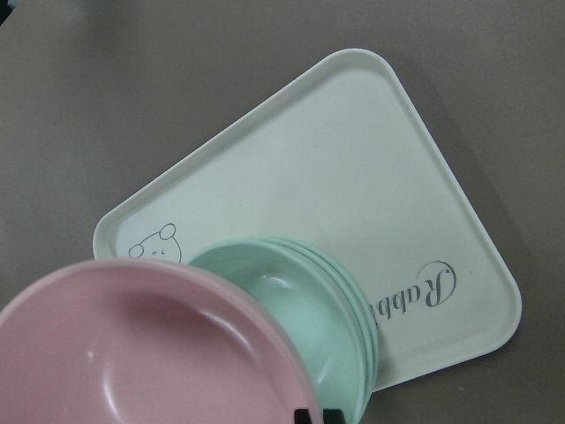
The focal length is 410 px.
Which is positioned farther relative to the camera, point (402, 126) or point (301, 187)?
point (301, 187)

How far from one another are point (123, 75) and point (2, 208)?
0.22 meters

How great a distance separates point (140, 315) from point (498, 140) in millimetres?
234

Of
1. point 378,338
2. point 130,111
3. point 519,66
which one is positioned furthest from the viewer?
point 130,111

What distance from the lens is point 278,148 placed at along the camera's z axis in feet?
1.03

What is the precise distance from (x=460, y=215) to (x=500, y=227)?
2.5 centimetres

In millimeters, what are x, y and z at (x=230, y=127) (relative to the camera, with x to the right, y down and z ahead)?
(-42, -65, 322)

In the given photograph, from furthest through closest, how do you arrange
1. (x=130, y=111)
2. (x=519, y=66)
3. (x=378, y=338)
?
1. (x=130, y=111)
2. (x=378, y=338)
3. (x=519, y=66)

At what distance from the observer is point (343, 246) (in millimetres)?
297

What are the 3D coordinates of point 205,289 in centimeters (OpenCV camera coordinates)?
(-3.7, 3.7, 19.3)

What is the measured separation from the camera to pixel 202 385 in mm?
196

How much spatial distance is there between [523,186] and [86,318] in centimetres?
25.9

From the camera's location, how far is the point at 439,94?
0.882ft

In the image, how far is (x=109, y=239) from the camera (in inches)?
15.11

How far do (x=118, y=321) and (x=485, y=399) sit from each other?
0.23 metres

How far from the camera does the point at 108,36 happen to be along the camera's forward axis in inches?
14.84

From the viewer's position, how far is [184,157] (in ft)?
1.15

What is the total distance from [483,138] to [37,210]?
16.57 inches

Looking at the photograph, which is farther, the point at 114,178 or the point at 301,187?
the point at 114,178

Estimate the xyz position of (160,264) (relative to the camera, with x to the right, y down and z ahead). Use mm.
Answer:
(-57, 25, 188)

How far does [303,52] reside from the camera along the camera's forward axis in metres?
0.30

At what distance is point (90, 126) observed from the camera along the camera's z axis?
391 millimetres

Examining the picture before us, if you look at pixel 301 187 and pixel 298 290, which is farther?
pixel 301 187
